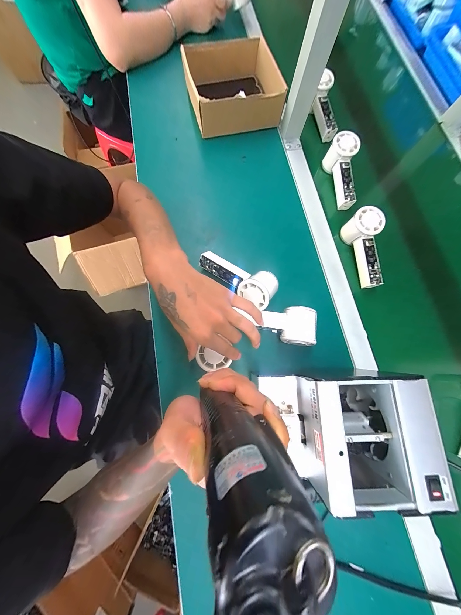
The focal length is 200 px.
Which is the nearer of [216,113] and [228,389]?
[228,389]

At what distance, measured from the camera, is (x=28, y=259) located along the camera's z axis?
0.237 m

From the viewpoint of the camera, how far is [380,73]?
29.48 inches

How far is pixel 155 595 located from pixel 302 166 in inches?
54.12

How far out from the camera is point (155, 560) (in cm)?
76.4

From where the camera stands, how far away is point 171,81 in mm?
536

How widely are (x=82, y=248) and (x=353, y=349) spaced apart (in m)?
0.923

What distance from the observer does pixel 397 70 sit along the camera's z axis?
0.667m

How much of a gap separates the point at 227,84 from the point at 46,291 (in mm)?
660

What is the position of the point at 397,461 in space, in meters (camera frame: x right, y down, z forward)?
(0.180, 0.165, 0.215)

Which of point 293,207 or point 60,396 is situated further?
point 293,207

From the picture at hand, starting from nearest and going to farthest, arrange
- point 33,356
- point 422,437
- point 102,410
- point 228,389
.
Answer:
point 228,389
point 422,437
point 33,356
point 102,410

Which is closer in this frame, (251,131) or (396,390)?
(396,390)

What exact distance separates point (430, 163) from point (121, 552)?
177.9 cm

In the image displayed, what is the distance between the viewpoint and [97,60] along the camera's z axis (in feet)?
2.131

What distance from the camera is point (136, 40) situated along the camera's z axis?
0.525 metres

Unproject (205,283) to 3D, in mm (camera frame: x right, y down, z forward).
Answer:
(-31, -30, 250)

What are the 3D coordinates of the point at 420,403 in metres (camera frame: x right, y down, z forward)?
(0.202, 0.102, 0.213)

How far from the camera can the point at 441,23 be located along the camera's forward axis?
21.75 inches

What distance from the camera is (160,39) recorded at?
1.751ft

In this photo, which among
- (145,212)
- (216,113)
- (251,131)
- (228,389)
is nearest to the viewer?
(228,389)

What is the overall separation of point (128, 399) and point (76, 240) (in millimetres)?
664

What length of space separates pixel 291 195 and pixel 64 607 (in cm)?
128.9
